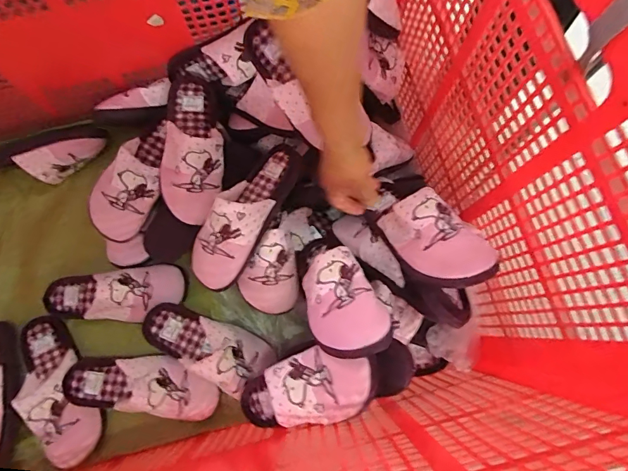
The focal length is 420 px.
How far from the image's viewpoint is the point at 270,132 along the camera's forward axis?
74.2 centimetres

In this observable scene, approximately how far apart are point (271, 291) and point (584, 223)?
0.419 meters

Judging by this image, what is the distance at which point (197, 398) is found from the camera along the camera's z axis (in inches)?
26.92

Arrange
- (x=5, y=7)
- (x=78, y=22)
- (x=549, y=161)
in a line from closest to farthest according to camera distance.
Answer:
(x=549, y=161), (x=5, y=7), (x=78, y=22)

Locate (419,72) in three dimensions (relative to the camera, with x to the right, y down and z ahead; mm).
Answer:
(167, -259, 663)

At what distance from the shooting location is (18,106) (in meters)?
0.698

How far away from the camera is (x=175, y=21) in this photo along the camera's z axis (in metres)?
0.629

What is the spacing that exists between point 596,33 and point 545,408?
13.25 inches

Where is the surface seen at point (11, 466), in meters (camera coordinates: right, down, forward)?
(-0.479, 0.365, 0.666)

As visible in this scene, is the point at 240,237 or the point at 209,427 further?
the point at 209,427

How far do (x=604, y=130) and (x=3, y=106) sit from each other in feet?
2.764

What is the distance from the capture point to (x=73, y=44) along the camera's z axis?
63.3 centimetres

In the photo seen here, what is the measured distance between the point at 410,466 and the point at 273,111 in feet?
1.709

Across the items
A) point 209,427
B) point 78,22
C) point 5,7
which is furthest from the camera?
point 209,427

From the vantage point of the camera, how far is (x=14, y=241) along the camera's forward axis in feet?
2.510

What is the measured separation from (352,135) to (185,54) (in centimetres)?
40.1

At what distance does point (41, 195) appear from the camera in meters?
0.791

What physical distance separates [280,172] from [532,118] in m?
0.347

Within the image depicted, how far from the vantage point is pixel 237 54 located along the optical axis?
0.643 meters

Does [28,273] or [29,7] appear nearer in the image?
[29,7]

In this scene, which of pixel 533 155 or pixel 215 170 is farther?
pixel 215 170

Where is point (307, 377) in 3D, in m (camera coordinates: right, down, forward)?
(-0.008, 0.184, 0.552)

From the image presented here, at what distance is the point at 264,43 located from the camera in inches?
24.41
